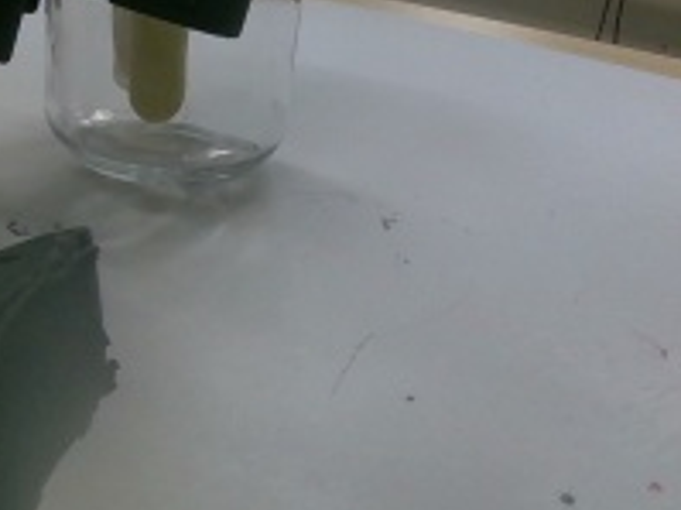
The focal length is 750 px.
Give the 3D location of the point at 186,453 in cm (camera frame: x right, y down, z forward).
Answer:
(-3.7, 4.8, 18.5)

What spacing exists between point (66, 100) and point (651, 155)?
0.243m

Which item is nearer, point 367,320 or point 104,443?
point 104,443

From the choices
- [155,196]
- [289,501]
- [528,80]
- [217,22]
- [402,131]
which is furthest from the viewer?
[528,80]

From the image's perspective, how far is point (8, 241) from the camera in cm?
26.1

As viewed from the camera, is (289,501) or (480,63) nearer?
(289,501)

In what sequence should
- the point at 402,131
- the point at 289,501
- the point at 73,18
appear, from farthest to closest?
the point at 402,131 → the point at 73,18 → the point at 289,501

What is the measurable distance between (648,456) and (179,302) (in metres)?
0.140

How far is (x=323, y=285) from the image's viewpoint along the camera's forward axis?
9.52 inches

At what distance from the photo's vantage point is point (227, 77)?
243 millimetres

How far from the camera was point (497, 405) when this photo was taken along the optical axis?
199 mm

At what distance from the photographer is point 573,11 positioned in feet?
4.815

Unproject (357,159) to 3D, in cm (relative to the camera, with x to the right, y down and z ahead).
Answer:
(0.7, -4.1, 31.5)

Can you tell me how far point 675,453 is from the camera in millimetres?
186

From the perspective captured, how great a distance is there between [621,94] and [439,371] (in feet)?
0.789

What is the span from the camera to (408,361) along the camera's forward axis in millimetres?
213

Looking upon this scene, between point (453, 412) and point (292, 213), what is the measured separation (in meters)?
0.109

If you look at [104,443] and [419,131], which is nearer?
[104,443]

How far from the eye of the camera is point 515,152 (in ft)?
1.061

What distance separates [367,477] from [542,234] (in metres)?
0.126

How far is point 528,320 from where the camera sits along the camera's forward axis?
0.229m

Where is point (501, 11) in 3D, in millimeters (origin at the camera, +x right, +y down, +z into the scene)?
(345, -521, 1550)

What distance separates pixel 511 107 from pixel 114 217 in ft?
0.655
